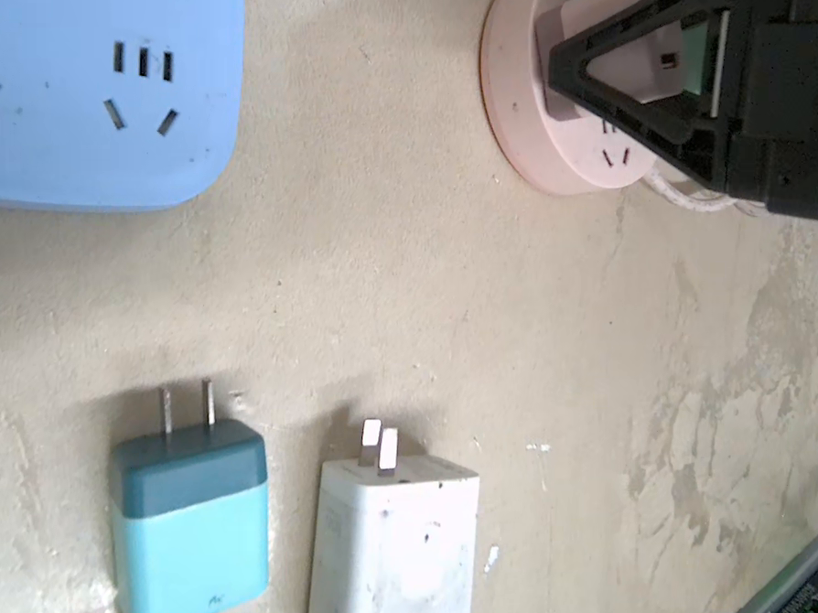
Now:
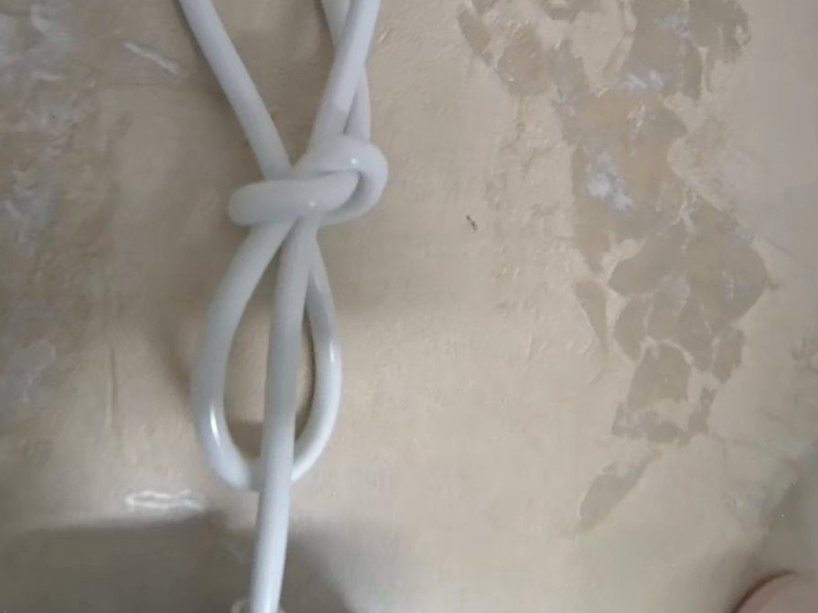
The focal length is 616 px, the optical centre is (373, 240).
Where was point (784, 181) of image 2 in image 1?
out of view
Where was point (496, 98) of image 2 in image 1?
out of view
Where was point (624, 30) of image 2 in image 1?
out of view
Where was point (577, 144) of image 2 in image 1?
out of view
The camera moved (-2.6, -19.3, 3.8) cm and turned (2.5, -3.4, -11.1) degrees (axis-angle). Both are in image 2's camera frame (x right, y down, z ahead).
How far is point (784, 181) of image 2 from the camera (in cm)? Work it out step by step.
Match in image 1: out of view, so can't triangulate
Depth ≈ 20.7 cm
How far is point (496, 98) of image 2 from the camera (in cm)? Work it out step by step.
Match in image 1: out of view, so can't triangulate
Depth ≈ 14.9 cm
